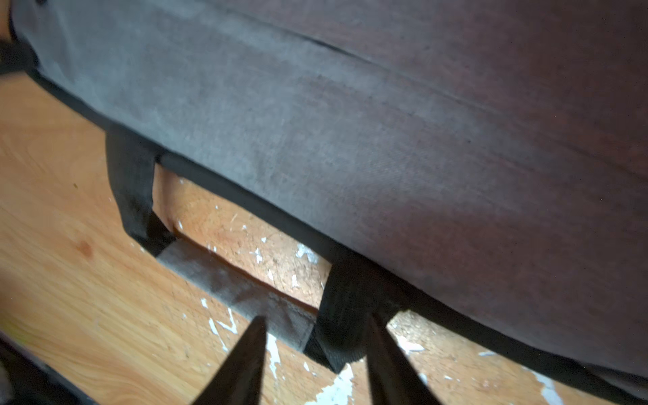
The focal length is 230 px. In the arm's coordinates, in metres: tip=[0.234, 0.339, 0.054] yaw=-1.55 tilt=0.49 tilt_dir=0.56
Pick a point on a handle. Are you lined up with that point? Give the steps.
Handle: pixel (224, 280)
Going straight down, the gripper lands at: (328, 309)
Offset right in the picture ≈ -0.068 m
Offset up in the picture ≈ 0.000 m
Picture right, in the arm's axes = (cos(yaw), sin(yaw)) = (cos(-1.55), sin(-1.55)) = (0.021, -1.000)
Picture up, in the arm's axes = (-sin(yaw), cos(yaw)) = (1.000, 0.021)
Move = offset right · picture right + offset up · picture up = -0.068 · (0.021, -1.000) + 0.000 · (1.000, 0.021) = (-0.001, 0.068) m
New position = tip + move = (0.234, 0.339) + (-0.001, 0.068) = (0.233, 0.407) m
Distance to move = √((-0.001)² + 0.068²) = 0.068 m
Lined up (within 0.02 m)? 0.068 ≥ 0.02, so no
